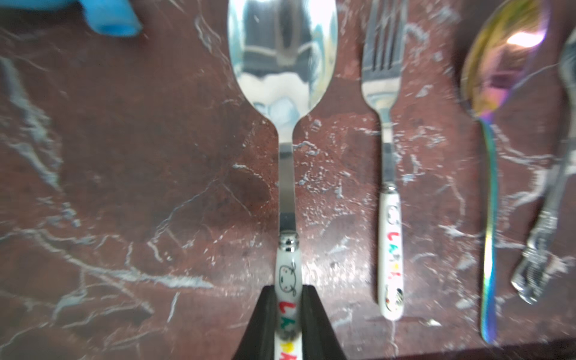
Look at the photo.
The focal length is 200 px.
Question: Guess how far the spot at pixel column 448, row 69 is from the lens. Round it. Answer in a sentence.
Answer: From where the picture was taken, the spot at pixel column 448, row 69 is about 12 centimeters away.

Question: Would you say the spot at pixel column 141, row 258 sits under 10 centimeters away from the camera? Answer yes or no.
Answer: no

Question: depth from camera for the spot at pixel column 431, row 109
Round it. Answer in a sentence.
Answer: The depth of the spot at pixel column 431, row 109 is 12 centimeters.

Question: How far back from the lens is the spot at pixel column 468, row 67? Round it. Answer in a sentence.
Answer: In this image, the depth of the spot at pixel column 468, row 67 is roughly 11 centimeters.

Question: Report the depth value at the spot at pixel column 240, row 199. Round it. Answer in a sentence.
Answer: The photo places the spot at pixel column 240, row 199 at a depth of 13 centimeters.

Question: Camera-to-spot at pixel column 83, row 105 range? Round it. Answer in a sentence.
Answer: The depth at the spot at pixel column 83, row 105 is 11 centimeters.

